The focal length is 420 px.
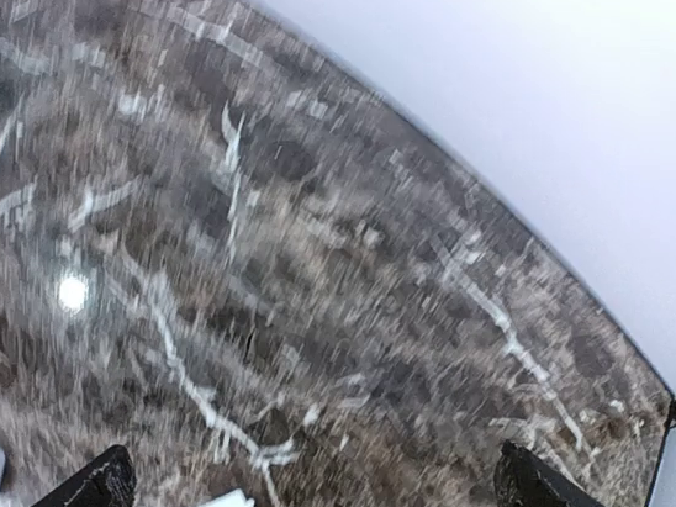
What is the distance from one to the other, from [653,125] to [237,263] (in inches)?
16.45

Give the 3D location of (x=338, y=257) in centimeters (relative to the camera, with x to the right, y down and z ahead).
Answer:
(0.0, 0.3, 35.2)

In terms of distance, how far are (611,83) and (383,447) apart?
1.293 ft

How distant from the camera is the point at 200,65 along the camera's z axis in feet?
1.337

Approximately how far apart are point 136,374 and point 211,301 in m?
0.077

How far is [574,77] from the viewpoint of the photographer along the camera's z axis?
359 mm

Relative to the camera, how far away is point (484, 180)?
49.0cm

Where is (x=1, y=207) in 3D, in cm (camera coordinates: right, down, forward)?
(-27.1, -3.9, 26.5)

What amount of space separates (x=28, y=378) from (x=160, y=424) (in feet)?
0.326

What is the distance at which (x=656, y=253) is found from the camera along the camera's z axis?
39.6 centimetres

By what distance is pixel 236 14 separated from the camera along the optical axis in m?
0.473

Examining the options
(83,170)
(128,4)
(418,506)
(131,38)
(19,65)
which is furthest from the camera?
(128,4)

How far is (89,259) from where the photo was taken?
0.277m

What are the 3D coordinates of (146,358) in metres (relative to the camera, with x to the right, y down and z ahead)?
(-0.130, 0.072, 0.262)

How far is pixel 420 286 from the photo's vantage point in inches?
14.43

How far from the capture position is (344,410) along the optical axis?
29.3cm

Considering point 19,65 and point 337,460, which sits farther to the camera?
point 19,65

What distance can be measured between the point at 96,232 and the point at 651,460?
2.081ft

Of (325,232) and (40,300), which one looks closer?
(40,300)

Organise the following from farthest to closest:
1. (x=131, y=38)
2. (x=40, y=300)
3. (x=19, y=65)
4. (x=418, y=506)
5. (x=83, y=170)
(x=131, y=38) → (x=19, y=65) → (x=83, y=170) → (x=418, y=506) → (x=40, y=300)

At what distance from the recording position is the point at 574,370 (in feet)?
1.274

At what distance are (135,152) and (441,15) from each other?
1.132 feet
